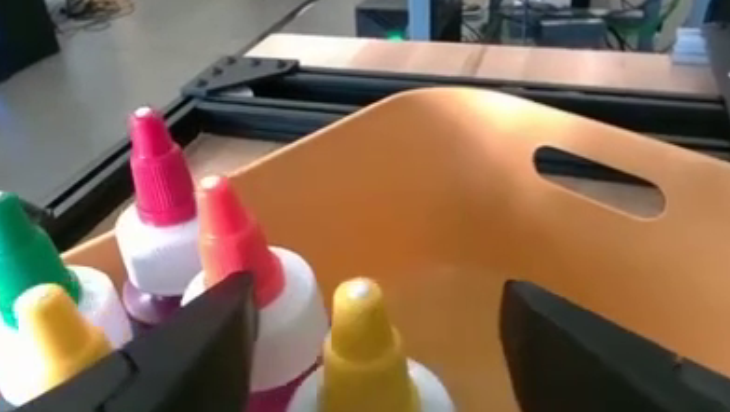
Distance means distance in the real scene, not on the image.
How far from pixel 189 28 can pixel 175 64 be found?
48.2cm

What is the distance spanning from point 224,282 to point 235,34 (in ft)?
10.141

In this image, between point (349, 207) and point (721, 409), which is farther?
point (349, 207)

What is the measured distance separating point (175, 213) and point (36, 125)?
2.541 m

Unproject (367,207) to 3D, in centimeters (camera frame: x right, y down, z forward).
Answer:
(0.1, 0.1, 23.8)

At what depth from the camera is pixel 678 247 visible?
7.83 inches

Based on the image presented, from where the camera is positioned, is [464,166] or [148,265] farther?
[464,166]

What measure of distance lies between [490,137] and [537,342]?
0.158 m

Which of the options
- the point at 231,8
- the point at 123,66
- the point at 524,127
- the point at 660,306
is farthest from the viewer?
the point at 231,8

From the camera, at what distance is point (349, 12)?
10.200 feet

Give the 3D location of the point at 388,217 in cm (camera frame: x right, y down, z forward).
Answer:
(0.9, 0.4, 24.6)

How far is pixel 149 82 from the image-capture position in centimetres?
259.0

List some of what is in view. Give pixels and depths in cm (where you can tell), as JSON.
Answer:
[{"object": "yellow-capped bottle", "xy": [367, 407], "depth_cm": 8.3}, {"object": "orange bowl", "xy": [704, 293]}]

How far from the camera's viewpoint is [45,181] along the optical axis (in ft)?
6.439

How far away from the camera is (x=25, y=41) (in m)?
2.920

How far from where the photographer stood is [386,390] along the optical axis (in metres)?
0.083

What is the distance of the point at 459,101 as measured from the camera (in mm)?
240

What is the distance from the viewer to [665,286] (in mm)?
204
